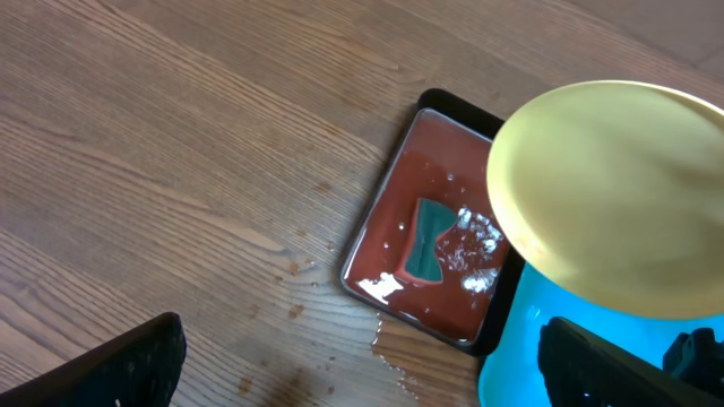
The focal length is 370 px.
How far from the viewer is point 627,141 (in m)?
0.244

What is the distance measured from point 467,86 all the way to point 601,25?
0.260 metres

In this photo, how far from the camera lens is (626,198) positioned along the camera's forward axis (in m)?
0.266

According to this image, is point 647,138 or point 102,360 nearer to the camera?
point 102,360

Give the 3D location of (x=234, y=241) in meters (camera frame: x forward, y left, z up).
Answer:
(0.405, 0.142, -0.041)

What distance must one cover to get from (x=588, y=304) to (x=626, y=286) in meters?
0.183

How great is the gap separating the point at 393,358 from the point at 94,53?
1.635 feet

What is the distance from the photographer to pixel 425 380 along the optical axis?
1.308 ft

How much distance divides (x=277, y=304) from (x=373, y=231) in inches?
5.25

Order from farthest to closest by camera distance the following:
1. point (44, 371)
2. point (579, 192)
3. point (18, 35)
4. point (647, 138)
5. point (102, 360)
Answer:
1. point (18, 35)
2. point (44, 371)
3. point (579, 192)
4. point (647, 138)
5. point (102, 360)

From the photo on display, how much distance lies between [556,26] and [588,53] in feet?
0.208

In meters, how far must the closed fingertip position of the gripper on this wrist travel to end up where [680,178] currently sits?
0.260

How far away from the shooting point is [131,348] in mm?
74

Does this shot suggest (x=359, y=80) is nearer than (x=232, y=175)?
No

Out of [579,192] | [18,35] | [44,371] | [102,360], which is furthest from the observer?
[18,35]

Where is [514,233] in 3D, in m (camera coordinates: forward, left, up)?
(0.319, -0.131, -0.025)

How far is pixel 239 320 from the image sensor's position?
0.386 meters

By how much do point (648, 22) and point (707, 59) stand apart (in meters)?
0.107

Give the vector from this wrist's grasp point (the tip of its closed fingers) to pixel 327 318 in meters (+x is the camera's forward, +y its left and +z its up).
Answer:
(0.304, 0.038, -0.090)

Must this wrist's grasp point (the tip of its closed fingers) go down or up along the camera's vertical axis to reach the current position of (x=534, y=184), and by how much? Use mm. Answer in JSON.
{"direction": "up", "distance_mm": 50}

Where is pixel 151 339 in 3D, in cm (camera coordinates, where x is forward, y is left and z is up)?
(8.1, 4.7, -3.0)

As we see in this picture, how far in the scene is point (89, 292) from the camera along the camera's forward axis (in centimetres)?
37.2

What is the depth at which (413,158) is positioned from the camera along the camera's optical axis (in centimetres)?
45.6

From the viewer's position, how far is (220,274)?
39.4 centimetres

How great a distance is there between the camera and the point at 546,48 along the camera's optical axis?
1.756 feet

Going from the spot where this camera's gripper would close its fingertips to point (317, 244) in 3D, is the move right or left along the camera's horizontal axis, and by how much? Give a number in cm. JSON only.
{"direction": "left", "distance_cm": 5.1}
